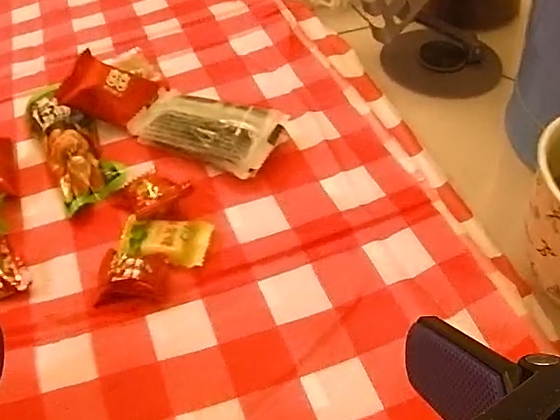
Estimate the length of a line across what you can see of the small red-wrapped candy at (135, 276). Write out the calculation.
Physical size: about 3.3 cm
Edges: (99, 276), (167, 276)
Size in the image = 167 - 99 = 68 px
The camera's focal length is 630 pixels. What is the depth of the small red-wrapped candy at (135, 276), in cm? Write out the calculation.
Distance = focal length * physical size / size in the image = 630 * 3.3 / 68 = 30.6 cm
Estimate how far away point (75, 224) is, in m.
0.345
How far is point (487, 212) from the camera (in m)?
0.311
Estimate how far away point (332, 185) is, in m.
0.340
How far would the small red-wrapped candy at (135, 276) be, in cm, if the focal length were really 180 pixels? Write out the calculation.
Distance = focal length * physical size / size in the image = 180 * 3.3 / 68 = 8.7 cm
